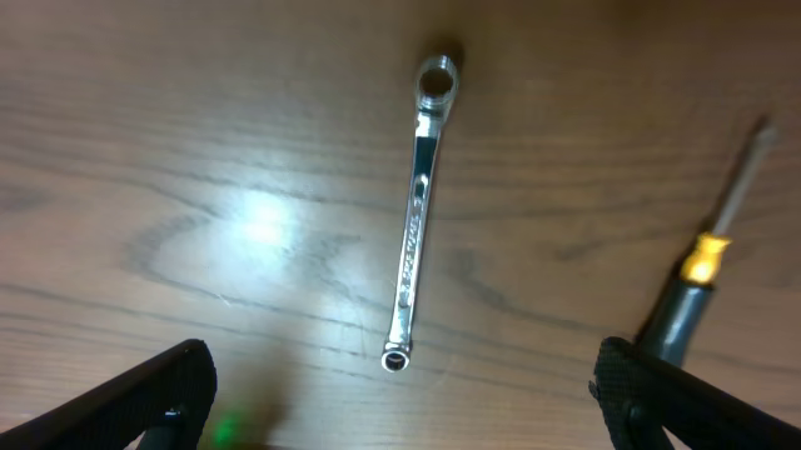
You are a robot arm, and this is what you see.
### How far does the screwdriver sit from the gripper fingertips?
6.9 in

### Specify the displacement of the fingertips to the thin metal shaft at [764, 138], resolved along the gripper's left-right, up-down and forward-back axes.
right 6.3 in, up 1.3 in, forward 4.1 in

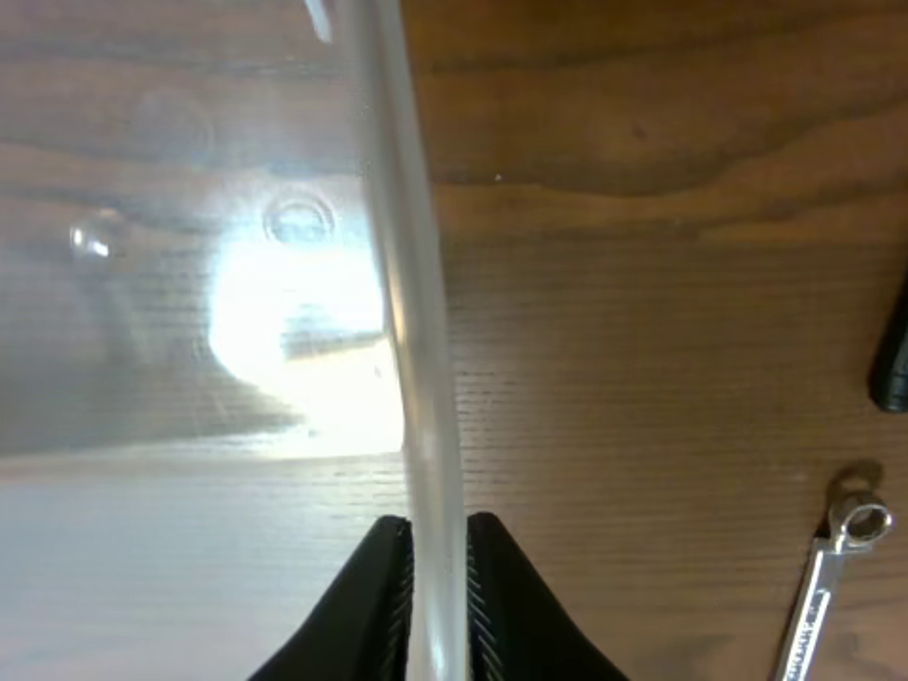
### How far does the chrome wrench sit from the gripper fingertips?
8.1 in

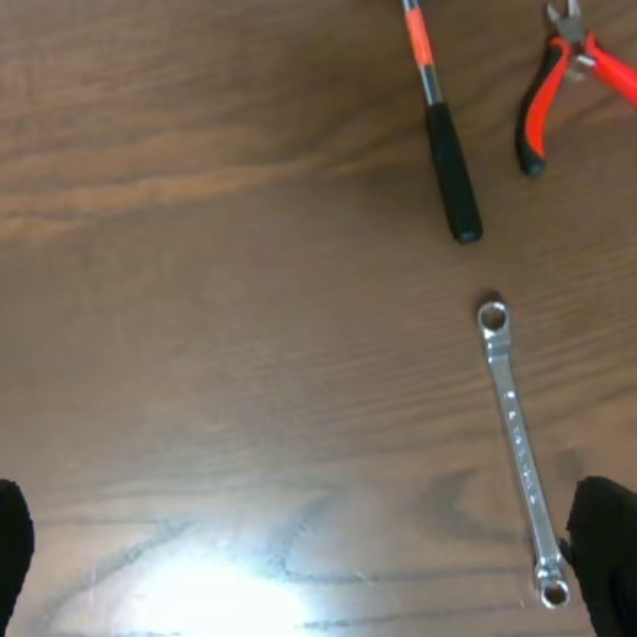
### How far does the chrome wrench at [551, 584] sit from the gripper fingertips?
10.8 in

